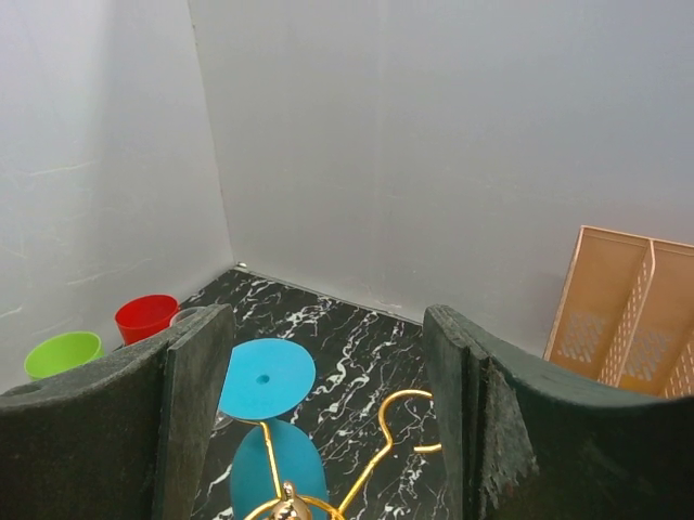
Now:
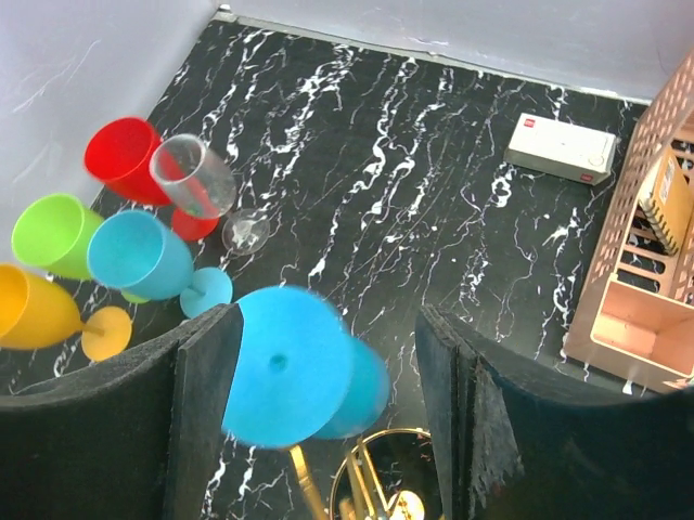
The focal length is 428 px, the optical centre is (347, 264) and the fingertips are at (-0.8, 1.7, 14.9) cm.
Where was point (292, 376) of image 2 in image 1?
[273, 387]
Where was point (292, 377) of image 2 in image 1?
[273, 387]
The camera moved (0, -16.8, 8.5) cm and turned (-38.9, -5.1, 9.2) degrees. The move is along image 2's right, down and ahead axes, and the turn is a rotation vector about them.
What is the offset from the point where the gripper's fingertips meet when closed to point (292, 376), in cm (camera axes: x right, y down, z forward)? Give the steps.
Same point in image 1: (273, 387)
Lens distortion: small
With the camera's turn undone = (273, 387) rotated by (38.9, 5.1, -9.2) degrees = (308, 93)
Shift in y = 93 − 376 = -283 px
Pixels from centre = 93 − 264 = -171 px
Depth = (focal length × move down − pixels from centre × move ahead) ÷ shift = (428 × (-16.8) − (-171) × 8.5) ÷ (-283) = (-7190.4 − (-1453.5)) ÷ (-283) = -5736.9 ÷ (-283) = 20.3 cm
Right of the camera = (x − centre x) × depth ÷ focal length = (292 − 347) × 20.3 ÷ 428 = -2.6 cm
Down from the camera = (y − centre y) × depth ÷ focal length = (376 − 264) × 20.3 ÷ 428 = 5.3 cm
From the fingertips = (right, down, depth) − fingertips = (-2.6, 5.3, 20.3) − (-0.8, 1.7, 14.9) = (-1.8, 3.6, 5.4) cm
Between the fingers? no
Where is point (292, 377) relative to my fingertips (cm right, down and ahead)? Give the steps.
Same point in image 1: (273, 387)
Lens distortion: small
With the camera's turn undone = (273, 387) rotated by (38.9, 5.1, -9.2) degrees = (308, 93)
Shift in y = 93 − 377 = -284 px
Pixels from centre = 93 − 264 = -171 px
Depth = (focal length × move down − pixels from centre × move ahead) ÷ shift = (428 × (-16.8) − (-171) × 8.5) ÷ (-284) = (-7190.4 − (-1453.5)) ÷ (-284) = -5736.9 ÷ (-284) = 20.2 cm
Right of the camera = (x − centre x) × depth ÷ focal length = (292 − 347) × 20.2 ÷ 428 = -2.6 cm
Down from the camera = (y − centre y) × depth ÷ focal length = (377 − 264) × 20.2 ÷ 428 = 5.3 cm
From the fingertips = (right, down, depth) − fingertips = (-2.6, 5.3, 20.2) − (-0.8, 1.7, 14.9) = (-1.8, 3.6, 5.3) cm
Between the fingers? no
